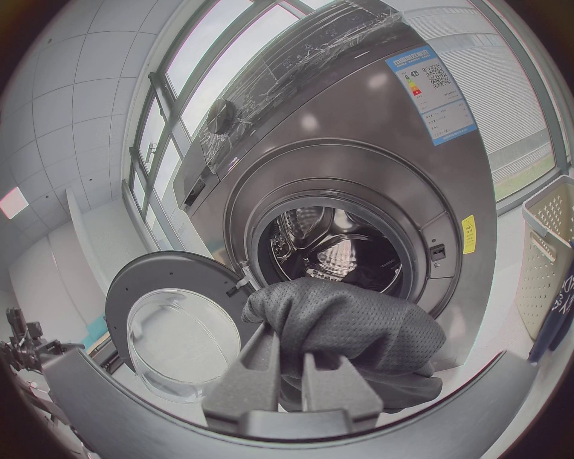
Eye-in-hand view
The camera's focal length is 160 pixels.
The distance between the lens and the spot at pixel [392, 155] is 6 inches.
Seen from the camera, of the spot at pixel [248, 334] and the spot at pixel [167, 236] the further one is the spot at pixel [167, 236].
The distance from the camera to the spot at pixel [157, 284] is 11 inches.
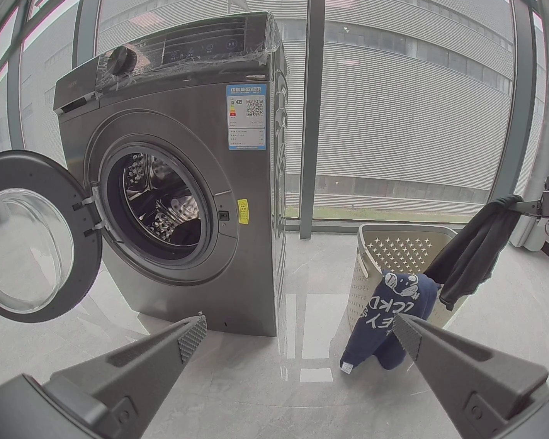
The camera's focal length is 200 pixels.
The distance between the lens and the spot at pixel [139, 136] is 14 inches.
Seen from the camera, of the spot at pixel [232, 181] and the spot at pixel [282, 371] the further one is the spot at pixel [282, 371].
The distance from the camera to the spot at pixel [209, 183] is 15 inches.
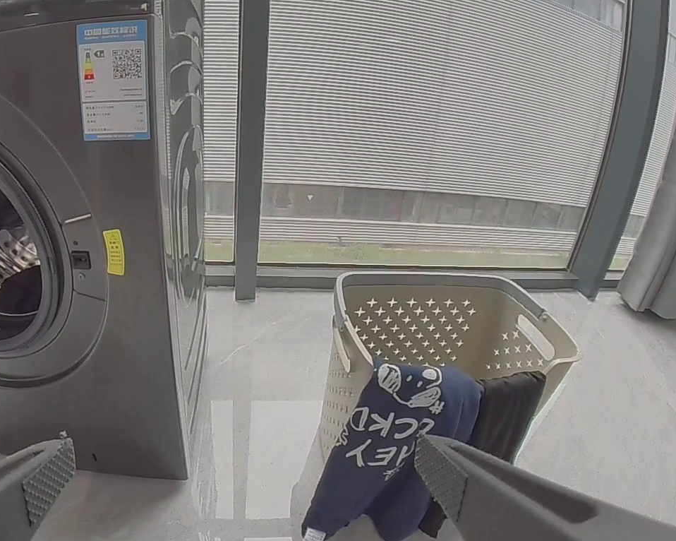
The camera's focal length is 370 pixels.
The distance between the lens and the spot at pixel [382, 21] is 39 inches.
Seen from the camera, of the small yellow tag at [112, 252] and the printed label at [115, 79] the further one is the small yellow tag.
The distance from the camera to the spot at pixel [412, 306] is 28 inches.
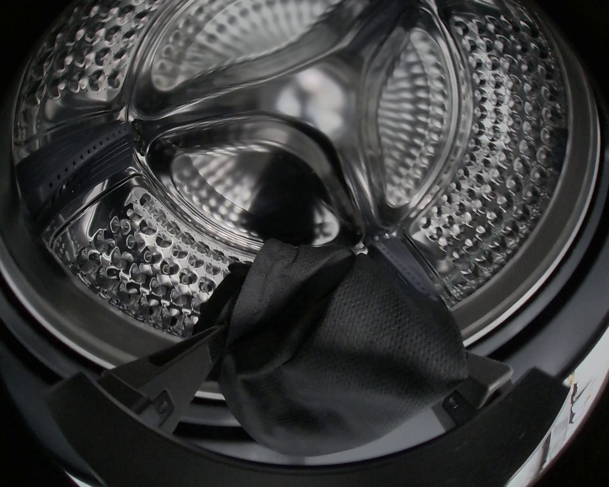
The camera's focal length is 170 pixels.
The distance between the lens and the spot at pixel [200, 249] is 8 inches.
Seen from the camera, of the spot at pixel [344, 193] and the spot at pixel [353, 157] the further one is the spot at pixel [344, 193].
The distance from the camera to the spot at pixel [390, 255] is 9 inches.
